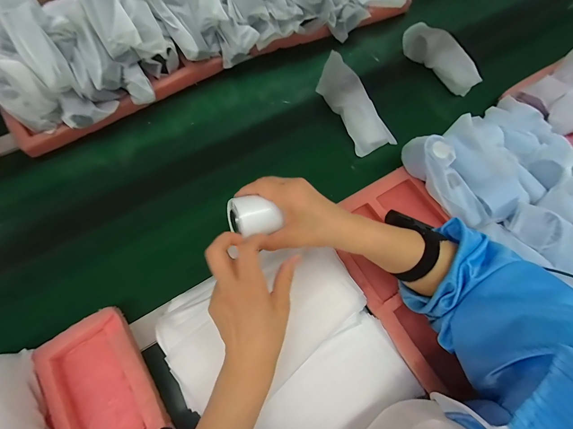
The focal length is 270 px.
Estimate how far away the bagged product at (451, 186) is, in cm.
43.6
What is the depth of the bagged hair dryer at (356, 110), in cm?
52.3
